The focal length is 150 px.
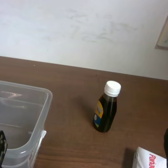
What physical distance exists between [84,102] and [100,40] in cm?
28.9

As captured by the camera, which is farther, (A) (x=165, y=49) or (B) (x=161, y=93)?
(A) (x=165, y=49)

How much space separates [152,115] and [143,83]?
211mm

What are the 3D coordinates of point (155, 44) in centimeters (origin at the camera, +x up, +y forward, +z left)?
(16.0, 62.1, -28.9)

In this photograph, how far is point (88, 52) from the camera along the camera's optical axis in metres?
0.618

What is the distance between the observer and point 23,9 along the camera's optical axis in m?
0.523

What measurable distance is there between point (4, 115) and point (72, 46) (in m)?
0.382

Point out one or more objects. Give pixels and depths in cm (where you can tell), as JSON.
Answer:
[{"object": "container", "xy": [39, 116]}, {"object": "white cap", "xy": [112, 88], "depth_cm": 29.4}]

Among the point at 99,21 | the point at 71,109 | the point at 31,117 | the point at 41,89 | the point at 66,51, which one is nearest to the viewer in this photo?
the point at 41,89

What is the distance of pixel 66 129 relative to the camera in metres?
0.325

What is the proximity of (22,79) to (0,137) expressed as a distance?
1.404 feet

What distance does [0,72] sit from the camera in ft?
1.613

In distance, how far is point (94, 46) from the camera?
23.89 inches

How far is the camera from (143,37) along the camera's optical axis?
0.603 metres

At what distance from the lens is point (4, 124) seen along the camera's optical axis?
30.1 cm

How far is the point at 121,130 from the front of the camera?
35.6 centimetres

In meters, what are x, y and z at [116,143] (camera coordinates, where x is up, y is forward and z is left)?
(-0.125, 0.317, -0.067)

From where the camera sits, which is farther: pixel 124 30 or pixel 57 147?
pixel 124 30
